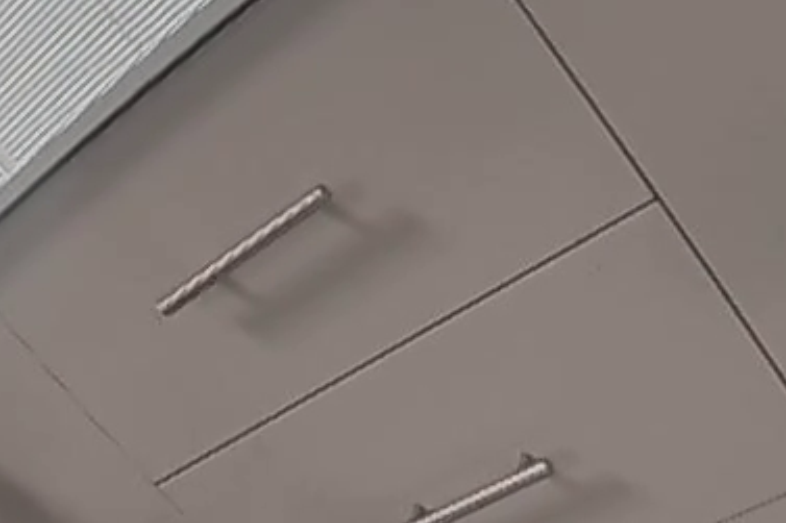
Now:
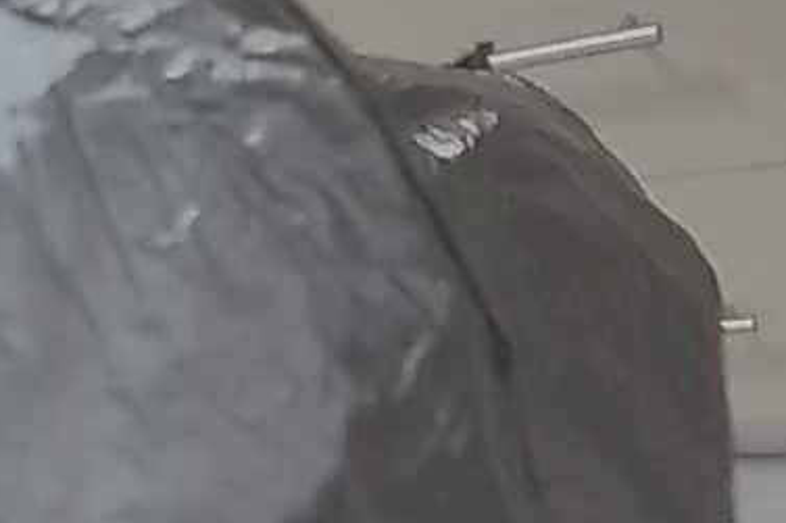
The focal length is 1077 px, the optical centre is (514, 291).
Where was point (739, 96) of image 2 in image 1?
[638, 491]
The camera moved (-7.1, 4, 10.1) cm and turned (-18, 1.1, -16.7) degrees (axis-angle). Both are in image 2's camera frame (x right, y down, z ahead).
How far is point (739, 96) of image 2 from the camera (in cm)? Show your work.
In image 1: (638, 491)
Lens distortion: small
Without the rotation = (638, 491) rotated by (18, -1.1, 16.7) degrees = (603, 178)
Shift in x = 603 − 739 = -136 px
Pixels from centre = 603 − 514 = 89 px
Depth = (focal length × move right − pixels from centre × move ahead) ÷ shift = (1077 × (-7.1) − 89 × 10.1) ÷ (-136) = (-7646.7 − 898.9) ÷ (-136) = -8545.6 ÷ (-136) = 62.8 cm
